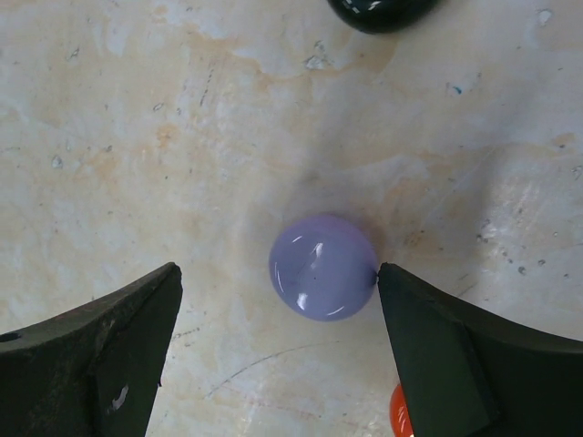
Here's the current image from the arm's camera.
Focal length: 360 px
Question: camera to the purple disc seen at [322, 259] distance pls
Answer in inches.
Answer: 6.1 in

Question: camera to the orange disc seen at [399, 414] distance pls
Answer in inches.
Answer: 6.2 in

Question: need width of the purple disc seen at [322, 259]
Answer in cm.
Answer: 4.9 cm

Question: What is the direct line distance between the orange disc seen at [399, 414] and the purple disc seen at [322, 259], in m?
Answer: 0.078 m

